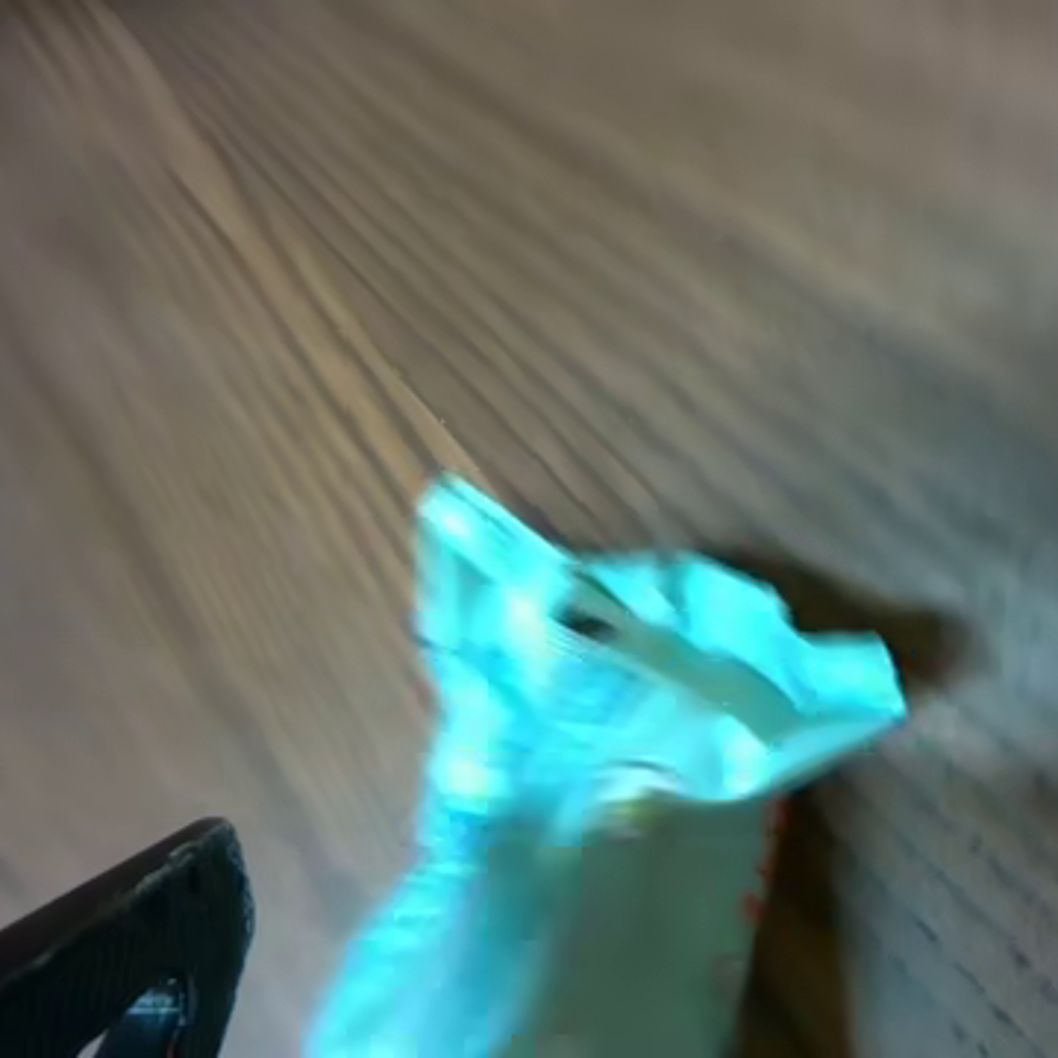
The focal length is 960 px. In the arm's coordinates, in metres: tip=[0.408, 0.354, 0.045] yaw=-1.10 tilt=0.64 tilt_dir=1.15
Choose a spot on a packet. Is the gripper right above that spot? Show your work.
Packet: pixel (589, 780)
Where the gripper would land: (783, 796)
Offset right in the picture ~ -0.020 m
Offset up in the picture ~ 0.003 m
Picture right, in the arm's axes = (cos(yaw), sin(yaw)) = (cos(-1.10), sin(-1.10)) = (0.454, -0.891)
Picture up, in the arm's axes = (-sin(yaw), cos(yaw)) = (0.891, 0.454)
Move = offset right * picture right + offset up * picture up = -0.020 * (0.454, -0.891) + 0.003 * (0.891, 0.454) = (-0.006, 0.019) m
New position = tip + move = (0.408, 0.354) + (-0.006, 0.019) = (0.402, 0.373) m
Distance to move = sqrt((-0.006)**2 + 0.019**2) = 0.01992 m
Lined up (within 0.02 m)? 0.01992 < 0.02, so yes
